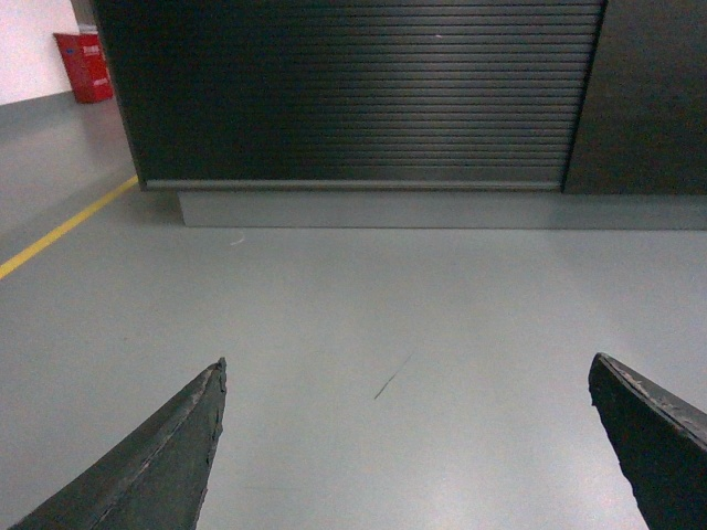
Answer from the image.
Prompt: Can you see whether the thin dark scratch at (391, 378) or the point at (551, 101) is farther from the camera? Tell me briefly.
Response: the point at (551, 101)

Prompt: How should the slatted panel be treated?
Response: Avoid bumping or scraping its slats.

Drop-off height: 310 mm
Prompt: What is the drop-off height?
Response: The drop-off height is 310 mm.

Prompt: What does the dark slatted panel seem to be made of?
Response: It looks like metal, though that is hard to confirm from the photo.

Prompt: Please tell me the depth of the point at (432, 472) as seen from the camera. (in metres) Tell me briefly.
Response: Looks like 0.75 m.

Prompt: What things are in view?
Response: A grey floor with a yellow line, a dark slatted panel, a red object in the back corner, and two dark gripper fingers.

